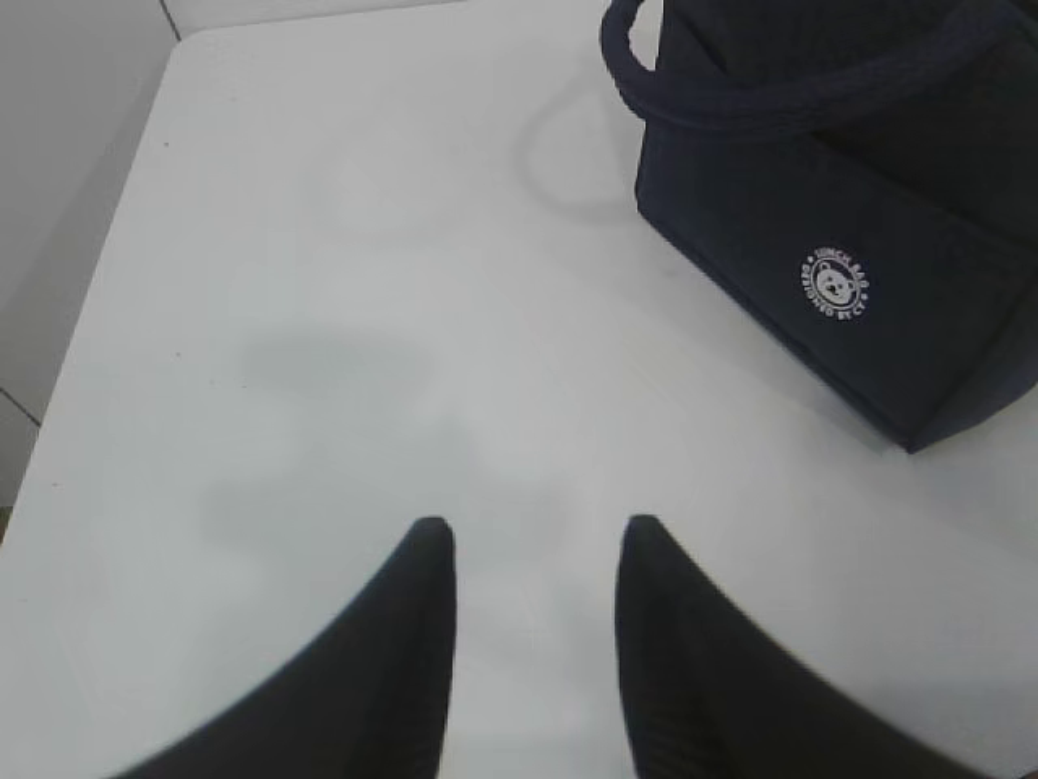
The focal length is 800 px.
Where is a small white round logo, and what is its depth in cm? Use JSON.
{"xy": [834, 279], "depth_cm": 35.3}
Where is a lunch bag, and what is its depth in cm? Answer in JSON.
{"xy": [840, 146], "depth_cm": 31.5}
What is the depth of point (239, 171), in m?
0.535
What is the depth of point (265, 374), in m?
0.438
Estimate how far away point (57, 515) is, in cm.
40.2
